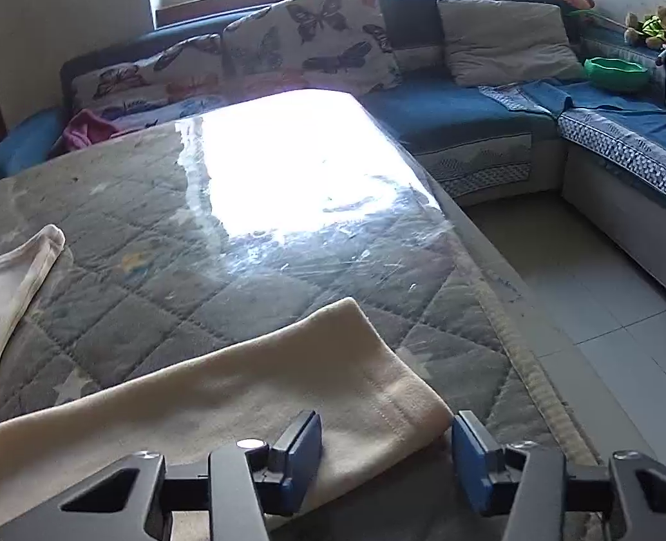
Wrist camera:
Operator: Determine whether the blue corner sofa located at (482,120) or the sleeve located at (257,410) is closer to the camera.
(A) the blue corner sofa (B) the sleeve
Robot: B
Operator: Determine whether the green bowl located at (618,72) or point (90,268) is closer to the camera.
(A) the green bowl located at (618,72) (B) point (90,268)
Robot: B
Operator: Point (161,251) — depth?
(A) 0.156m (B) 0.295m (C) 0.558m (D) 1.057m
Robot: B
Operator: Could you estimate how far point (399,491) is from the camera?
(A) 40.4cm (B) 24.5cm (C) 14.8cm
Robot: C
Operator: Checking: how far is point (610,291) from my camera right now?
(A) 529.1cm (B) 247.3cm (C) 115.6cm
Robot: C
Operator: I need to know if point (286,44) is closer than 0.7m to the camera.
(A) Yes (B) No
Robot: B
